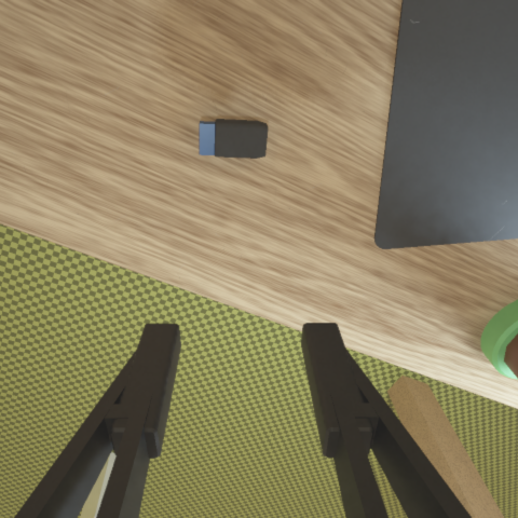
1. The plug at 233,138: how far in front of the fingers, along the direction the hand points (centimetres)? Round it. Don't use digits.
Eighteen centimetres
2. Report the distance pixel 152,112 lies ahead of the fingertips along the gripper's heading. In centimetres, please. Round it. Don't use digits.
Twenty centimetres
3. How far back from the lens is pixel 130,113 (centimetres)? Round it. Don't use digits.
Twenty-six centimetres
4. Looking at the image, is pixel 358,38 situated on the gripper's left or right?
Right
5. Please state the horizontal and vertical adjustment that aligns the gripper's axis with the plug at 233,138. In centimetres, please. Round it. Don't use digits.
Left by zero centimetres, up by one centimetre
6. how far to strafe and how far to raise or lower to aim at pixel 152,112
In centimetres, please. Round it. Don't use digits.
Left by six centimetres, up by two centimetres
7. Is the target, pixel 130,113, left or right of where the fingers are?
Left
